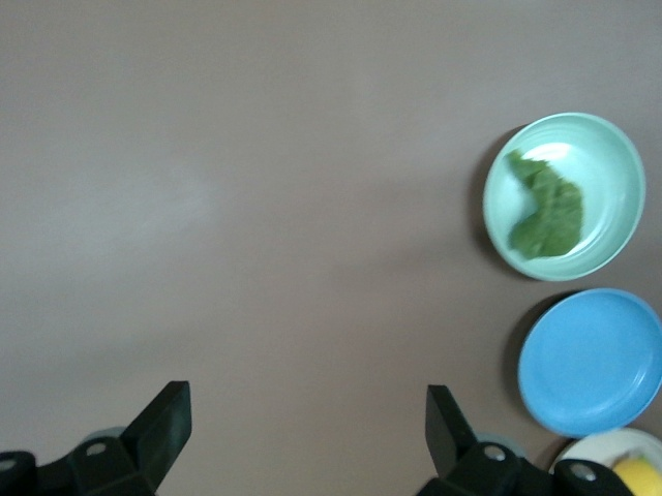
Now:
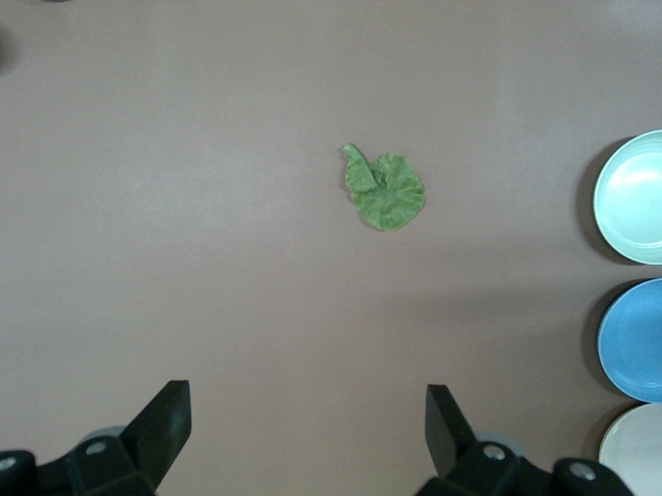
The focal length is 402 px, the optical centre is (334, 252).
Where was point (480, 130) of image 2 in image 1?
[338, 144]
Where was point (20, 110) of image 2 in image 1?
out of view
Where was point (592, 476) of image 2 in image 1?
on the gripper
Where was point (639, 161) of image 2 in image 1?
[531, 156]
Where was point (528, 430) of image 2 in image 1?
hidden
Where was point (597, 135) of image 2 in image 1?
[480, 130]
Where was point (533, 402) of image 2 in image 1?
hidden
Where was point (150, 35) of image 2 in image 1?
out of view
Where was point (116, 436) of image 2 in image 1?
on the gripper
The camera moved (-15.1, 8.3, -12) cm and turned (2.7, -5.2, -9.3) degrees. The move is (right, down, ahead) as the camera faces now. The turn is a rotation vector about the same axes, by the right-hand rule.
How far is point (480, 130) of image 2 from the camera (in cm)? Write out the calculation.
Match in image 1: (338, 144)
Lens distortion: small
Without the rotation = (338, 144) rotated by (-2.7, 5.2, 9.3) degrees = (390, 168)
Shift in x = 390 - 480 = -90 px
Pixels from centre = 390 - 334 = 56 px
Depth = (focal length * move right - pixels from centre * move ahead) / shift = (402 * (-15.1) - 56 * (-12)) / (-90) = (-6070.2 - (-672)) / (-90) = -5398.2 / (-90) = 60.0 cm
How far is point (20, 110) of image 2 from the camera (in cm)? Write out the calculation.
Match in image 1: out of view, so can't triangulate
Depth by eye ~ 61.3 cm
